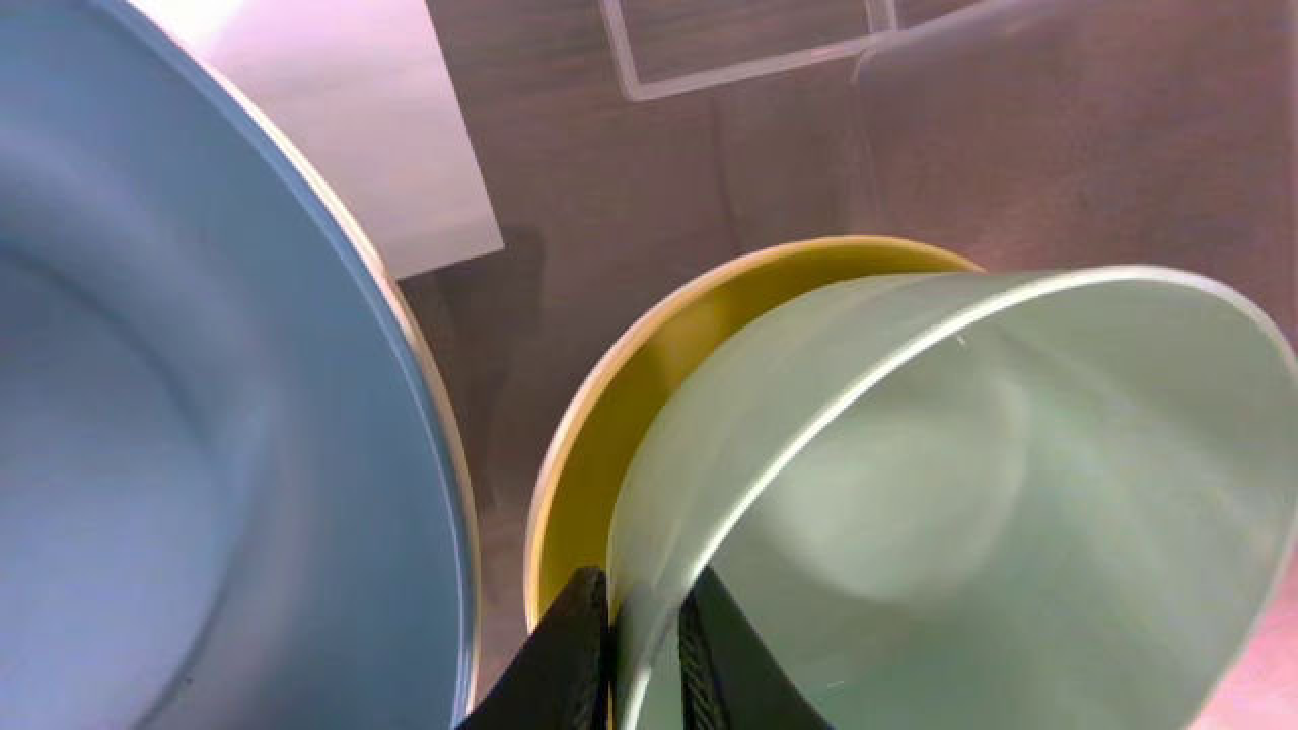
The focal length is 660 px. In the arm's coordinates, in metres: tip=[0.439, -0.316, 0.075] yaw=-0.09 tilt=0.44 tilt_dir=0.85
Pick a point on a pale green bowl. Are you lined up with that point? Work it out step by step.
Pale green bowl: at (954, 509)
Spot straight below the gripper: (568, 468)
Gap right in the picture ≈ 0.077 m
Gap up in the picture ≈ -0.002 m
Picture right, in the arm's axes = (cos(yaw), sin(yaw)) = (cos(-0.09), sin(-0.09)) = (0.996, -0.090)
Picture up, in the arm's axes = (-sin(yaw), cos(yaw)) = (0.090, 0.996)
Move = gap right × picture right + gap up × picture up = 0.077 × (0.996, -0.090) + (-0.002) × (0.090, 0.996) = (0.077, -0.009) m
Target = tip + move = (0.439, -0.316) + (0.077, -0.009) = (0.516, -0.325) m
Distance to move = √(0.077² + (-0.009)²) = 0.078 m
Lined up (within 0.02 m)? 0.078 ≥ 0.02, so no
